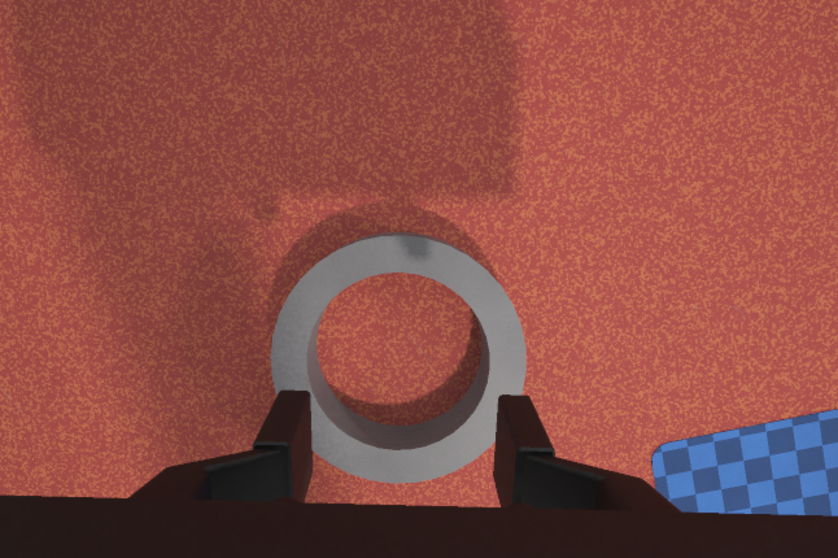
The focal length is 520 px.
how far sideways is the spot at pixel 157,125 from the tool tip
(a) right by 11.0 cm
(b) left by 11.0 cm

b

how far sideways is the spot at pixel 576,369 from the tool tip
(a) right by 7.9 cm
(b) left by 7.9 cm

a

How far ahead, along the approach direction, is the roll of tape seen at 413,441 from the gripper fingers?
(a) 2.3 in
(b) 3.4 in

b

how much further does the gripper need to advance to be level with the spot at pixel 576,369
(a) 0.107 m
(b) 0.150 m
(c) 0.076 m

a

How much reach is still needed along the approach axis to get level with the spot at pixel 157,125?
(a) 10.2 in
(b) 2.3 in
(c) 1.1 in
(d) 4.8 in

d

